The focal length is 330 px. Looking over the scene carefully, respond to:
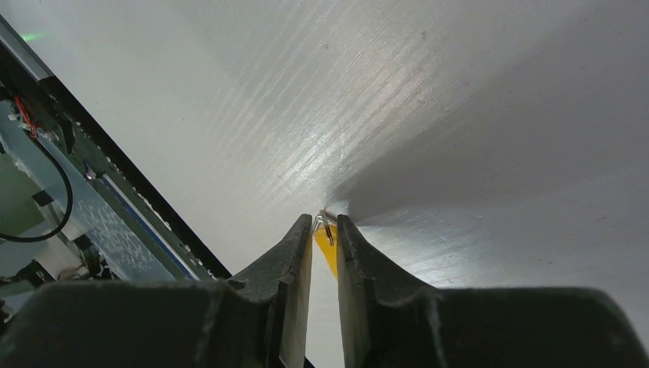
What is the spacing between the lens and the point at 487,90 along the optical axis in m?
0.087

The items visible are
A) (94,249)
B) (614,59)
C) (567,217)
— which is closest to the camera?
(614,59)

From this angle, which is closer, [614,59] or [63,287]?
[63,287]

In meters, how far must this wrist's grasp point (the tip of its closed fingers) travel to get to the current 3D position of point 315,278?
0.068

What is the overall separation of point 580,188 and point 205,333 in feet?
0.320

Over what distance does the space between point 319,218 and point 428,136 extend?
75 mm

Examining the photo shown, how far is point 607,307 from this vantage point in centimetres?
3.3

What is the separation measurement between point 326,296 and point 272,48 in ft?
0.491

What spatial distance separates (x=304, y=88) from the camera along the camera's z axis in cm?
12.3

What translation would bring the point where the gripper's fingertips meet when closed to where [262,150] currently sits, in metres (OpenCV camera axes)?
(-0.030, -0.033, 0.011)

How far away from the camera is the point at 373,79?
0.342 ft

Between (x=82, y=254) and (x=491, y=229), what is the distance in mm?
902

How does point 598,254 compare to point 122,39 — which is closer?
point 598,254

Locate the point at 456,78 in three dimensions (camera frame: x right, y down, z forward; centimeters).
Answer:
(3.5, -2.9, 9.0)

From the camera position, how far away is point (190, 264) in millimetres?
345

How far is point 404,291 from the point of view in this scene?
70mm

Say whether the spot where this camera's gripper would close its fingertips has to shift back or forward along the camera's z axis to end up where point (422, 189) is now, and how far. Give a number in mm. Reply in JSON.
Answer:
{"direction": "back", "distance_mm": 32}

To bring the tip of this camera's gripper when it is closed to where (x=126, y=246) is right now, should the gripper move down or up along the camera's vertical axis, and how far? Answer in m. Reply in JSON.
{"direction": "down", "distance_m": 0.075}

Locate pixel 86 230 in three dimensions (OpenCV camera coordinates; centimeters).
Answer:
(-47.7, 9.2, 64.5)

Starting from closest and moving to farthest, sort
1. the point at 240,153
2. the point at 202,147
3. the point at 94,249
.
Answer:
the point at 240,153 < the point at 202,147 < the point at 94,249

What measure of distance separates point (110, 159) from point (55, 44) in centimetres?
10.7

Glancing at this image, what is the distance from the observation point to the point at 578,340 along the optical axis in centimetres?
3.0

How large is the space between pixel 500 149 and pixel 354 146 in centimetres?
5.0

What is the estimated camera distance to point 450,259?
5.04 inches

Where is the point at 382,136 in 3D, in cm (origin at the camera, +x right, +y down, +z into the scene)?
(1.9, -1.7, 11.4)

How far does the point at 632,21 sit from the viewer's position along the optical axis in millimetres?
64
